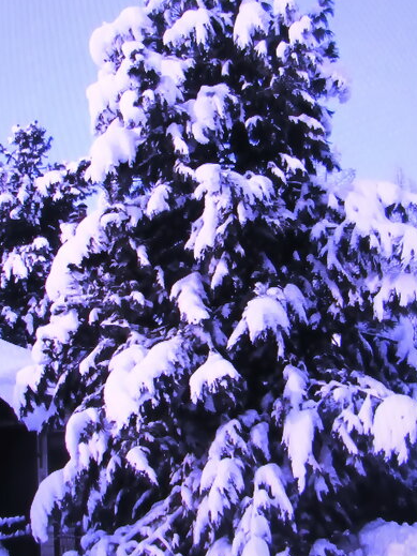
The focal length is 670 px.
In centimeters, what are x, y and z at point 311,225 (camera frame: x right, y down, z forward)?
(115, -59, 752)

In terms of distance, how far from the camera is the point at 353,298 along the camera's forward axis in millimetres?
6865

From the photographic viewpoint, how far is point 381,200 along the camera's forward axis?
6.75 m

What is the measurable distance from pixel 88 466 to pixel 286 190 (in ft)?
12.3

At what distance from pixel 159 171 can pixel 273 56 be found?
189 centimetres

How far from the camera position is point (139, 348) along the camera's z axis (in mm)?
6626

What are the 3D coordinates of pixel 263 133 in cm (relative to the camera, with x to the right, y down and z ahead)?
(65, -171, 793)

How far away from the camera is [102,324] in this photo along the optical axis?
7235mm

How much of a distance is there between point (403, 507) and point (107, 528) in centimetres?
330

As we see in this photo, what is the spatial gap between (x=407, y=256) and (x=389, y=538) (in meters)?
2.74

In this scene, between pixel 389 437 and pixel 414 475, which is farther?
pixel 414 475

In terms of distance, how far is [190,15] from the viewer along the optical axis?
292 inches

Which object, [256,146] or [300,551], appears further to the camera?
[256,146]

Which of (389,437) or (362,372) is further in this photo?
(362,372)

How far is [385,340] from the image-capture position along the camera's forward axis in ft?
25.3

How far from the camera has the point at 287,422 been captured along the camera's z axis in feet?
20.3

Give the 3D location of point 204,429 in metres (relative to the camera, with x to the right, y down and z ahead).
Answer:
(-0.05, 1.58, 7.04)

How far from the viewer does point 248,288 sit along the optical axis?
736 cm

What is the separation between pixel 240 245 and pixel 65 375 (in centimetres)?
239

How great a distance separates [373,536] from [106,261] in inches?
160

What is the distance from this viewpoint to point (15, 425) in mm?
10813
